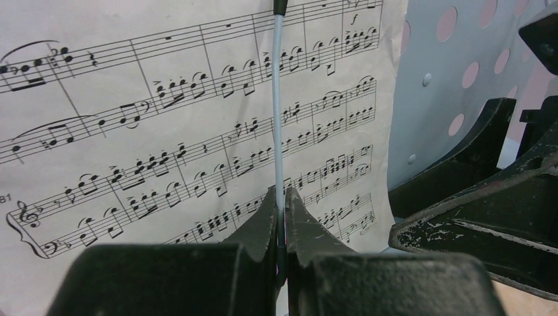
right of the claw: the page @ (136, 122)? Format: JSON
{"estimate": false}
